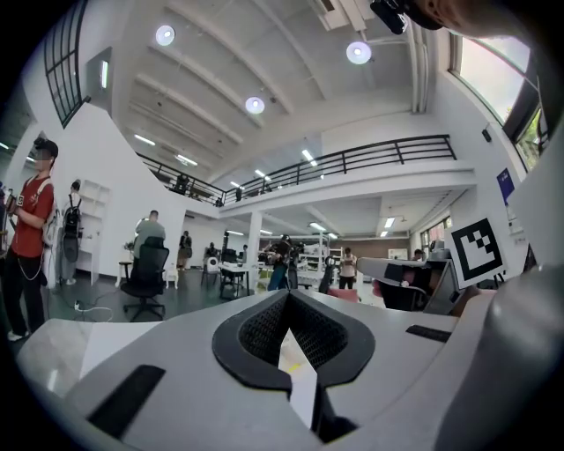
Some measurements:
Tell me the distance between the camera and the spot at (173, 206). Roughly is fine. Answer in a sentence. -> That's 283 centimetres.
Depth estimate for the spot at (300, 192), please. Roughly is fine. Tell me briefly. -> Depth: 314 centimetres.
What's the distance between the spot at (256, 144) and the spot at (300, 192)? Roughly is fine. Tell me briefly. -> Around 350 centimetres.
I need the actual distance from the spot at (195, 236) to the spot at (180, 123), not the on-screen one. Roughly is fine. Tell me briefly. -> Straight line: 498 centimetres.
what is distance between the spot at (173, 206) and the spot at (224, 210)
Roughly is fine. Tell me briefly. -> About 216 centimetres apart.
